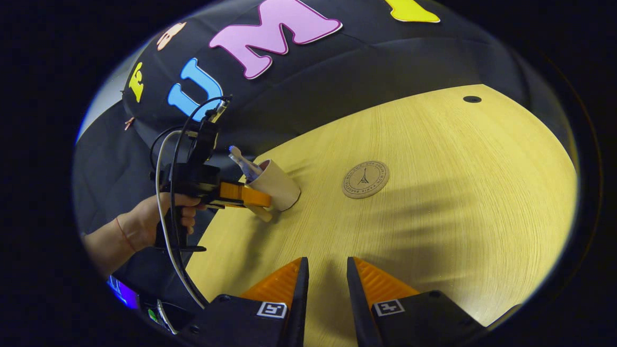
Distance of the coaster from the lens?
=> 11.3 inches
cup visible?
=> yes
